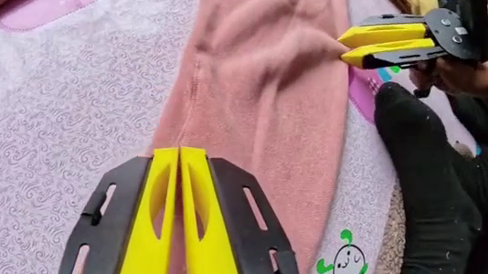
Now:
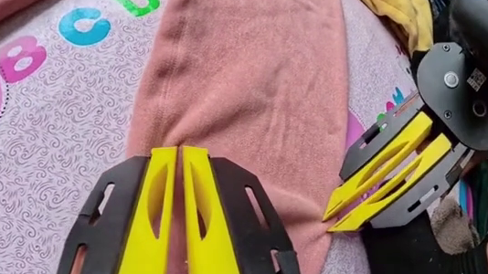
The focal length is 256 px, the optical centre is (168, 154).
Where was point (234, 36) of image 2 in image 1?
out of view
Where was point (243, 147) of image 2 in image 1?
[274, 33]
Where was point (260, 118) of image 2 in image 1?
[285, 21]
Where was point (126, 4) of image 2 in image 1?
out of view
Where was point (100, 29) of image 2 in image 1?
out of view
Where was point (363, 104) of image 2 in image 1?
hidden
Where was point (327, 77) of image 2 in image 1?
[335, 15]
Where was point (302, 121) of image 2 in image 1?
[316, 31]
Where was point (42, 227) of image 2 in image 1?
[133, 53]
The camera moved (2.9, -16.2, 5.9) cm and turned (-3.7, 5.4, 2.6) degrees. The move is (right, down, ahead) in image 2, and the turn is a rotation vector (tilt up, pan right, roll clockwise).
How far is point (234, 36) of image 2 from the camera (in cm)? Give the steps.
In image 1: out of view, so can't triangulate
Depth ≈ 24.3 cm
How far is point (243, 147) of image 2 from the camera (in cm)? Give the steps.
In image 1: (274, 33)
Lens distortion: too large to triangulate
Depth ≈ 21.5 cm
